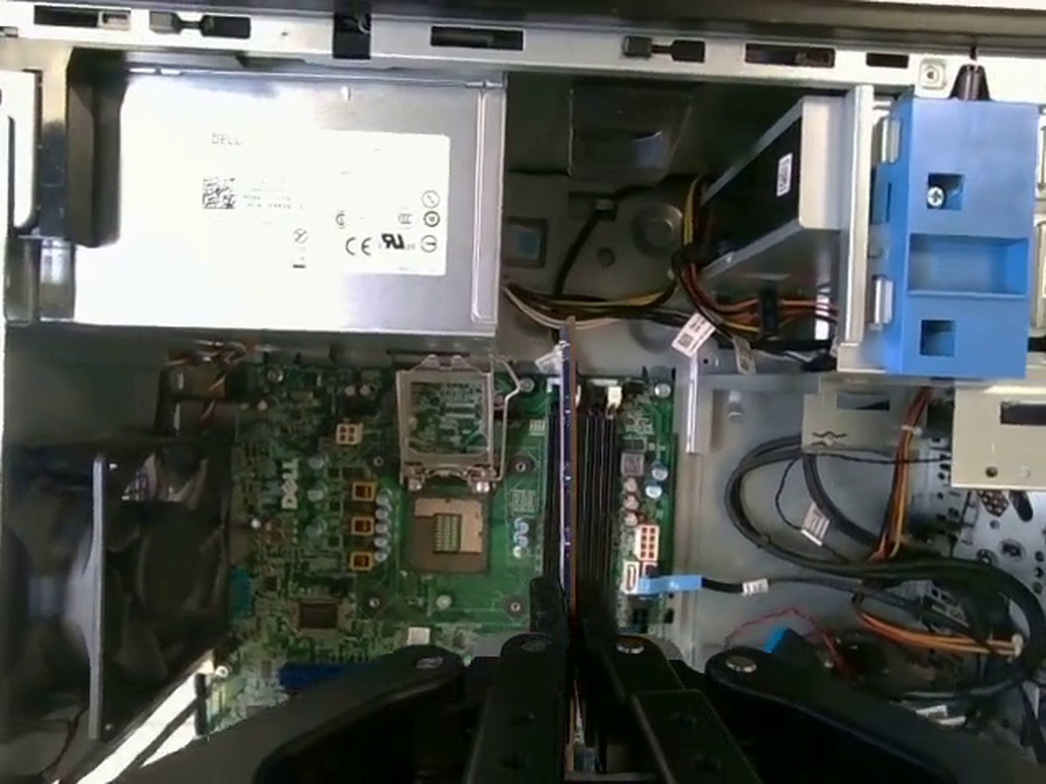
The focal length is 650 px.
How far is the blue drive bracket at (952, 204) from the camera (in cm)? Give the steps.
Real span ≈ 8.1 cm
Endpoints: (946, 376), (957, 100)
Span in pixels = √((957 - 946)² + (376 - 100)²) = 276 px
Depth = focal length × real span / span in pixels = 650 × 8.1 / 276 = 19.1 cm
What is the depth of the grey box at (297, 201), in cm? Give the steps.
Real span ≈ 11.9 cm
Endpoints: (106, 195), (499, 208)
Span in pixels = √((499 - 106)² + (208 - 195)²) = 393 px
Depth = focal length × real span / span in pixels = 650 × 11.9 / 393 = 19.7 cm
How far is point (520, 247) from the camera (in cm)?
34.6
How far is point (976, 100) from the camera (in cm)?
19.1
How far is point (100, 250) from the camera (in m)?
0.194
